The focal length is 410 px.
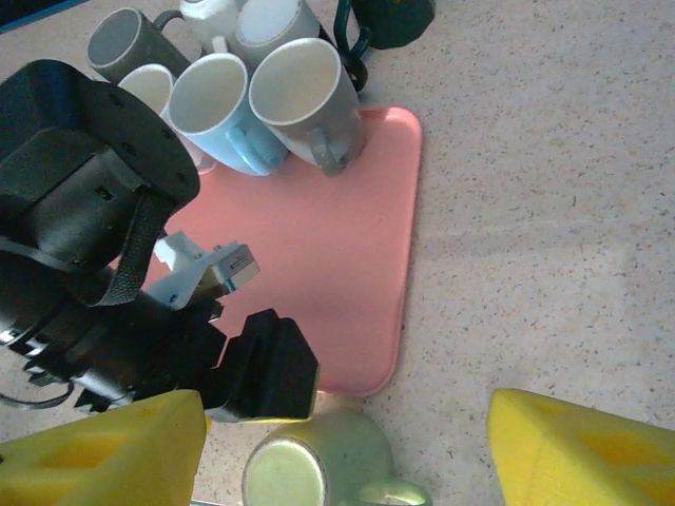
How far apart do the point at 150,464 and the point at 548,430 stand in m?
0.068

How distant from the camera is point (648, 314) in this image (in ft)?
0.937

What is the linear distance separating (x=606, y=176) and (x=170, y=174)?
31.9 cm

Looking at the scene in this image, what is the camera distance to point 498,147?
1.178 ft

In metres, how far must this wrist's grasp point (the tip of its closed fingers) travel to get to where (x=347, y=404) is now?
0.262

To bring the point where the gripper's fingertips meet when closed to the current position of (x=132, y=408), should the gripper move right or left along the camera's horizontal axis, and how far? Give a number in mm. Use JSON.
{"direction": "left", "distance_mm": 42}

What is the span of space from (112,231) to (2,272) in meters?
0.050

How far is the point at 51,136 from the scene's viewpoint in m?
0.129

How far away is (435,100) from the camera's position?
0.395 metres

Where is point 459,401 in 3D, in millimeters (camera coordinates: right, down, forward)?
(91, 109, 313)

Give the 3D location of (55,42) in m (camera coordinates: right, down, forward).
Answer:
(-0.473, -0.358, 0.682)

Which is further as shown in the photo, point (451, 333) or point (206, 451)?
point (206, 451)

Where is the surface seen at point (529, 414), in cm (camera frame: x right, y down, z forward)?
(3.5, 2.9, 7.6)

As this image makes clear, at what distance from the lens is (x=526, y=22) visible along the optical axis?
0.384 metres

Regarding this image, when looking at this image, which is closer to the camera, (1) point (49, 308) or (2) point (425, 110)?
(1) point (49, 308)

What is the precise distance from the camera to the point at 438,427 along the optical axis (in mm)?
313

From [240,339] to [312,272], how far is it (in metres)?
0.168

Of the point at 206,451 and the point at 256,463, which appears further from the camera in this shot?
the point at 206,451

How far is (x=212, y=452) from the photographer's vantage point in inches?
14.64

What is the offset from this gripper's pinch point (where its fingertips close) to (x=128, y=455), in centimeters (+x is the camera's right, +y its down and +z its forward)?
(-3.4, -0.4, -3.0)

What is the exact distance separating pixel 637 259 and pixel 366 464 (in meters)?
0.242

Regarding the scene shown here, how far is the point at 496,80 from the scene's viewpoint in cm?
37.8

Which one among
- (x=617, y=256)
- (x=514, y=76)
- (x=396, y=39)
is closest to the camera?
(x=617, y=256)

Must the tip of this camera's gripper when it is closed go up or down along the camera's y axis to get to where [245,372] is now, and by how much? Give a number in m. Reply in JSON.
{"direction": "down", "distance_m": 0.023}

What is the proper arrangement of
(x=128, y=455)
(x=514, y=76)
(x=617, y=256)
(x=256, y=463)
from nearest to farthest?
(x=128, y=455) < (x=256, y=463) < (x=617, y=256) < (x=514, y=76)

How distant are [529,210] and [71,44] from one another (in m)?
0.740

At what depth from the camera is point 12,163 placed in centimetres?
13.0
